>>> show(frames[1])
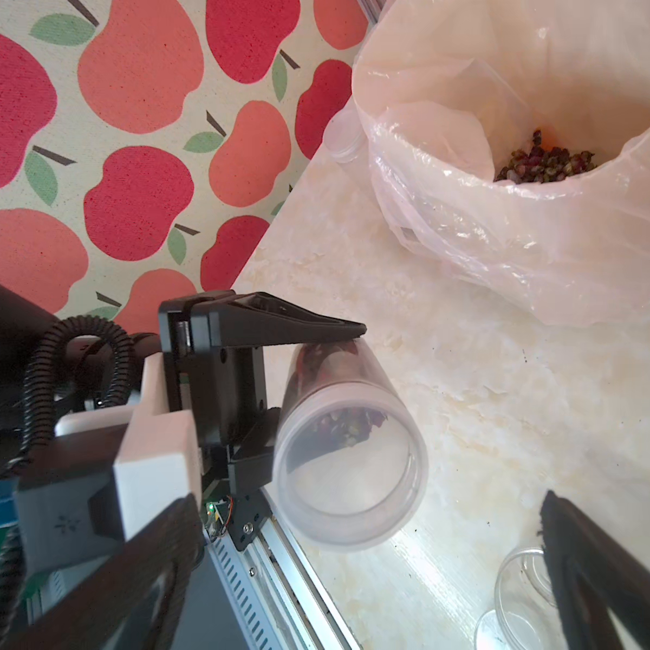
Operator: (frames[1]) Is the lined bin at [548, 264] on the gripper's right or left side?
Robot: right
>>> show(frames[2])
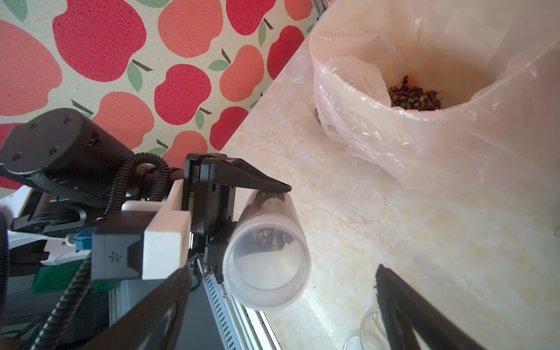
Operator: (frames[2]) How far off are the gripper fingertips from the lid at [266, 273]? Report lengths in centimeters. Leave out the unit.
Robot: 3.7
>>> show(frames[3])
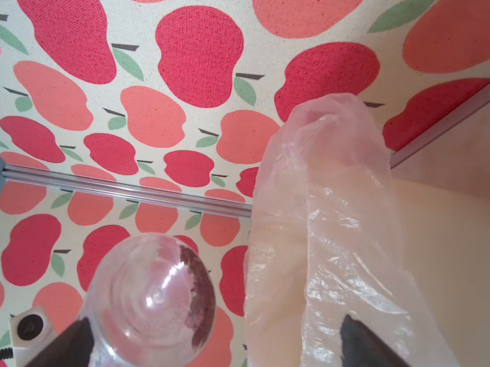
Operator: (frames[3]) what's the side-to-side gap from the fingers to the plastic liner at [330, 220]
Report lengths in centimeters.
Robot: 8.6 to the right
